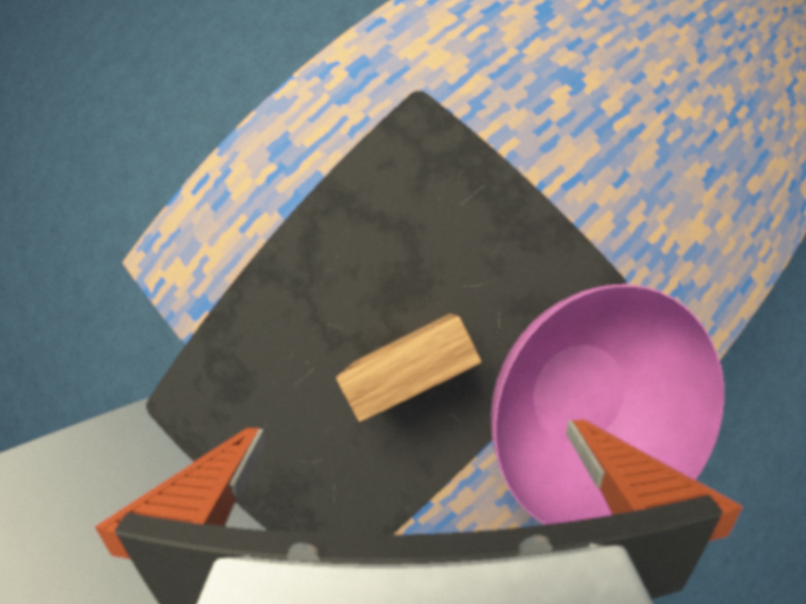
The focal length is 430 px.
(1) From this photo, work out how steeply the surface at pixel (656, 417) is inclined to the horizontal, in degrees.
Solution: 48
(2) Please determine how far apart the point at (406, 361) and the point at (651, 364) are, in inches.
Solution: 9.2
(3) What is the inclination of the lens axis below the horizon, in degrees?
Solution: 87
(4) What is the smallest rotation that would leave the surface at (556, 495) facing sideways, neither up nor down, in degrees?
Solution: 28
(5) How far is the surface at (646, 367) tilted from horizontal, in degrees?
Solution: 44
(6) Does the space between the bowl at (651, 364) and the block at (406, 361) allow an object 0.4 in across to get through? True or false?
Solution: true
